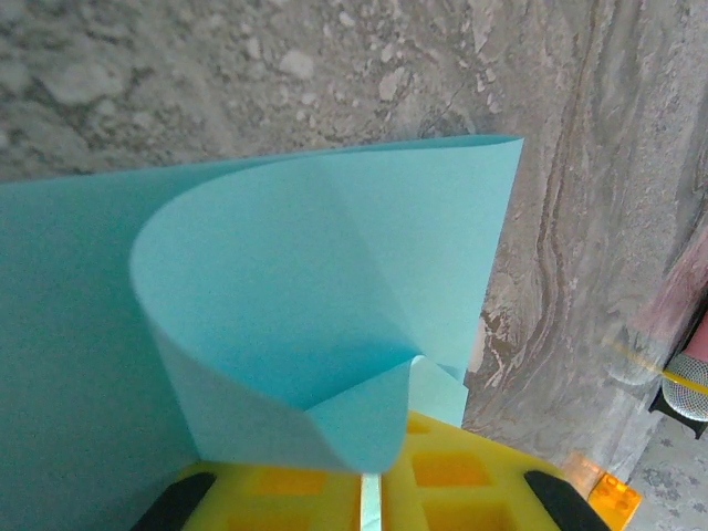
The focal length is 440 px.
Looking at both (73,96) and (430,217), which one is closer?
(73,96)

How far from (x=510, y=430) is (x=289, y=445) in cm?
11.8

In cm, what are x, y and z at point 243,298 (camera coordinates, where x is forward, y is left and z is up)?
(5.9, 1.6, -0.4)

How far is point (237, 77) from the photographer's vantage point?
4.8cm

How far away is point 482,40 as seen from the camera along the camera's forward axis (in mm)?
70

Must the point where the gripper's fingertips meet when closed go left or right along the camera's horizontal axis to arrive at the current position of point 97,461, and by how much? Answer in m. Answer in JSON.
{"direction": "left", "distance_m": 0.035}

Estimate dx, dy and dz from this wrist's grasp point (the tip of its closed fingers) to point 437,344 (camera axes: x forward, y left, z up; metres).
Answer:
(0.003, -0.016, 0.018)

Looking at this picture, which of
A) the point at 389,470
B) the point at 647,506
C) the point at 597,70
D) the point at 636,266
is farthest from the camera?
the point at 647,506

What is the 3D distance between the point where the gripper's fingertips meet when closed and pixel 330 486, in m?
0.03

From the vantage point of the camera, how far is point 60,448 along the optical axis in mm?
51

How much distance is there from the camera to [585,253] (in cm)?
14.0

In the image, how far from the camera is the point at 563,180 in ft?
0.36

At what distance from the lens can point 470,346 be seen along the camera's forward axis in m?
0.11

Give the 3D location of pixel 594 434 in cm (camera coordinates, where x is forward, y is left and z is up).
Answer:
(28.3, -15.5, -11.1)

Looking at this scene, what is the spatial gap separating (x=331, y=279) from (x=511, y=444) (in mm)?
139

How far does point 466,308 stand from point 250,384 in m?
0.05

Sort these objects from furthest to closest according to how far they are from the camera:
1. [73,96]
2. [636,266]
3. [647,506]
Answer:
[647,506]
[636,266]
[73,96]

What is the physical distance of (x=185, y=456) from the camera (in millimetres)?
64

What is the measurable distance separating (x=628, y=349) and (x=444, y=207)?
0.736 feet

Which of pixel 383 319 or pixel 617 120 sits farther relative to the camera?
pixel 617 120

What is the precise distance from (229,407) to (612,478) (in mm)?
449

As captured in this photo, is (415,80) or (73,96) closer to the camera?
(73,96)

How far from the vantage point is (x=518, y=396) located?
0.15m

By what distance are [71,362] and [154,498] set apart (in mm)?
29

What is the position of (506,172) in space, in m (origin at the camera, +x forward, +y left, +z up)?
(0.086, -0.029, 0.019)

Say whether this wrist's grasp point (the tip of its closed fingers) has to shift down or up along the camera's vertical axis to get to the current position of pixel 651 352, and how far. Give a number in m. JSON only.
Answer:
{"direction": "down", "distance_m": 0.025}

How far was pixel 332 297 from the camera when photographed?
0.07 m
